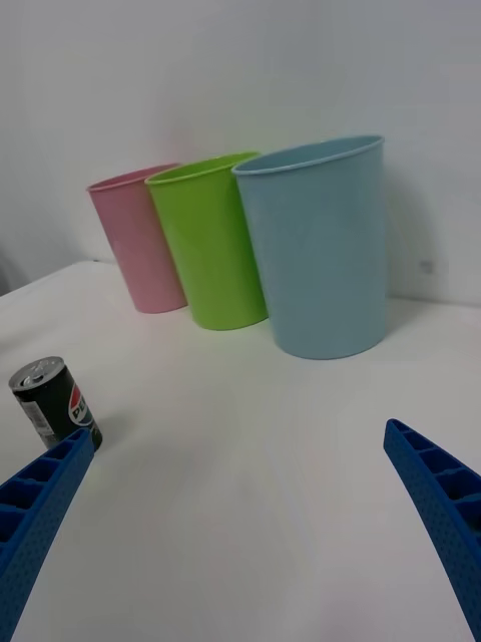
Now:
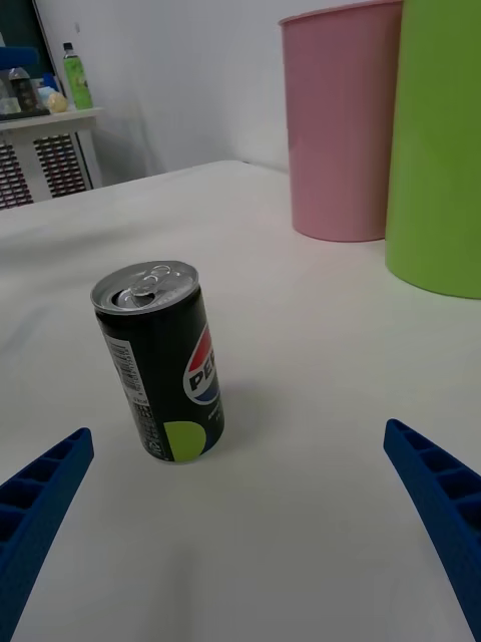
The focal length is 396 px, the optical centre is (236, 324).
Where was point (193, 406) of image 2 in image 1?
[79, 427]
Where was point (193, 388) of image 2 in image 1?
[76, 417]
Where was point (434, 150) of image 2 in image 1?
[187, 257]
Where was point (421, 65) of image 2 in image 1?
[165, 217]
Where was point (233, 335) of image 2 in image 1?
[102, 390]
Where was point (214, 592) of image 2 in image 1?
[107, 505]
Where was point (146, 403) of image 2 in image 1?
[52, 433]
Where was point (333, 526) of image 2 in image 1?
[161, 460]
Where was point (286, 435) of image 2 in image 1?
[137, 431]
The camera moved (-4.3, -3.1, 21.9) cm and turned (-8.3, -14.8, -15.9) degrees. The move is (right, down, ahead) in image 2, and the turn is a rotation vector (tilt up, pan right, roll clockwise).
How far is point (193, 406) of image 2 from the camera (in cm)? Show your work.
Match in image 1: (79, 427)
Lens distortion: small
Corrected for the turn = (79, 427) rotated by (8.3, 14.8, 15.9) degrees = (177, 334)
Parallax in y = 334 - 406 = -72 px
Pixels from centre = 334 - 324 = 10 px
Depth = (focal length · move down - pixels from centre · move ahead) / parallax = (396 · (-3.1) - 10 · 21.9) / (-72) = (-1227.6 - 219) / (-72) = -1446.6 / (-72) = 20.1 cm
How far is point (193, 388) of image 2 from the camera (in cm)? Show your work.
Match in image 1: (76, 417)
Lens distortion: small
Corrected for the turn = (76, 417) rotated by (8.3, 14.8, 15.9) degrees = (177, 325)
Parallax in y = 325 - 388 = -63 px
Pixels from centre = 325 - 324 = 1 px
Depth = (focal length · move down - pixels from centre · move ahead) / parallax = (396 · (-3.1) - 1 · 21.9) / (-63) = (-1227.6 - 21.9) / (-63) = -1249.5 / (-63) = 19.8 cm
